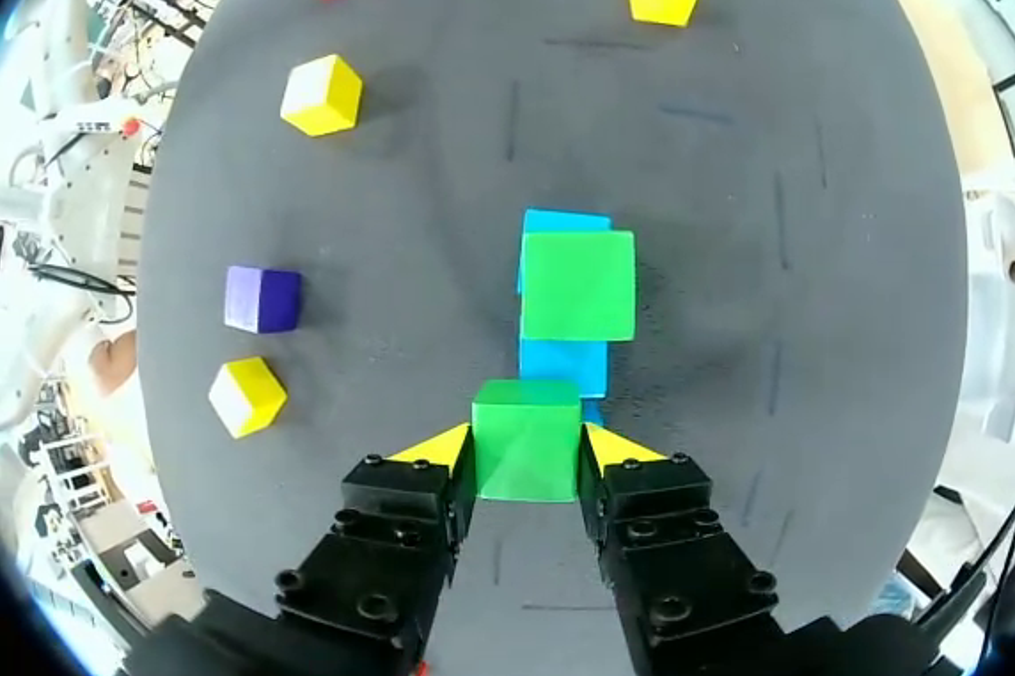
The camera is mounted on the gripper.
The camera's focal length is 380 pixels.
Prompt: After releasing the green cube near [577, 270], which way in the camera image should the wrist move to get to the purple cube near [263, 297], left or right?
Response: Left.

Prompt: Reading the image line by line, starting at the top like a page of text, which of the yellow cube near [325, 87] or the green cube near [577, 270] comes earlier?
Response: The yellow cube.

Prompt: Put a dot at the midpoint of the purple cube near [263, 297] and the green cube near [577, 270]: is the purple cube near [263, 297] to the dot's left or right?
Response: Left.

Prompt: If someone viewed this photo upside down, would the yellow cube near [325, 87] look lower than the purple cube near [263, 297] to them?
Response: Yes.

